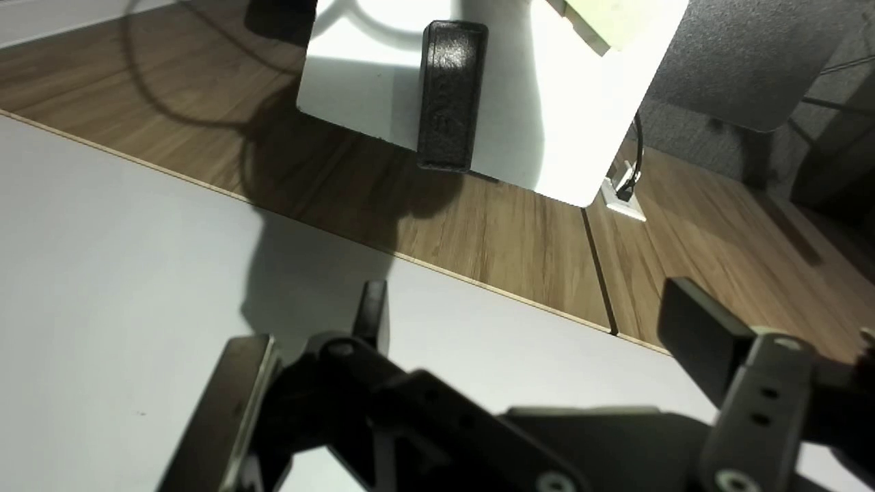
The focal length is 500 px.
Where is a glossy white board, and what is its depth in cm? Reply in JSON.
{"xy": [171, 247], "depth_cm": 51.8}
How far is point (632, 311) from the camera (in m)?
0.69
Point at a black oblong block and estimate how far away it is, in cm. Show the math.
Pixel: (453, 96)
Opposite edges: (421, 92), (478, 98)
Span in the image = √((478 − 421)² + (98 − 92)²) = 57 px
True span ≈ 5.2 cm
Distance from the camera = focal length × true span / span in the image = 500 × 5.2 / 57 = 45.6 cm
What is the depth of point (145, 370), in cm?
39.7
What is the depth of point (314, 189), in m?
0.70
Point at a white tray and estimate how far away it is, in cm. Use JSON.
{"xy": [509, 130], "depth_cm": 46.6}
